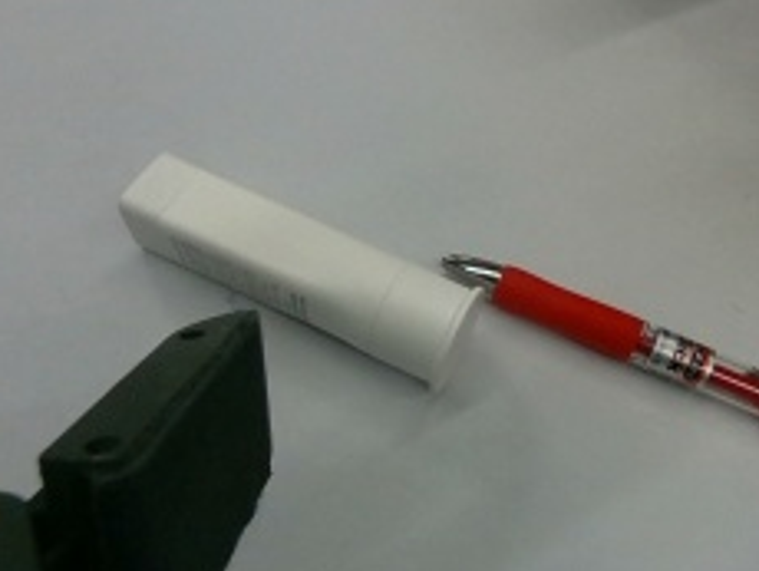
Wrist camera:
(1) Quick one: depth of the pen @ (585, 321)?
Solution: 7.3 in
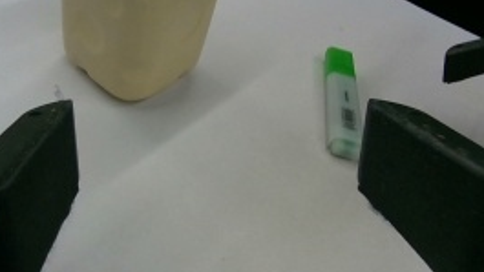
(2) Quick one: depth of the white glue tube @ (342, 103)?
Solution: 12.0 in
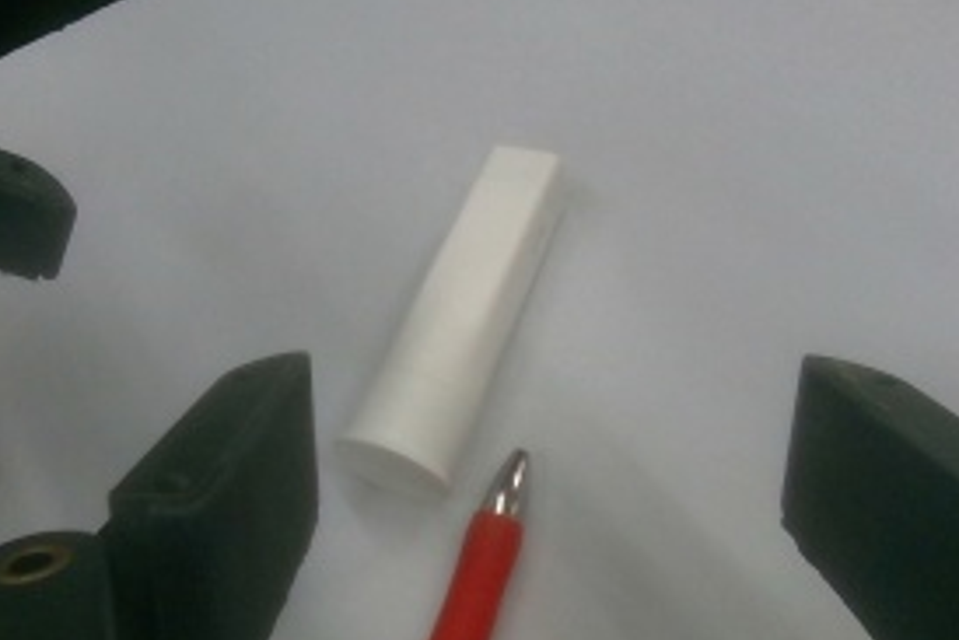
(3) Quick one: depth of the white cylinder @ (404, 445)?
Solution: 6.0 in
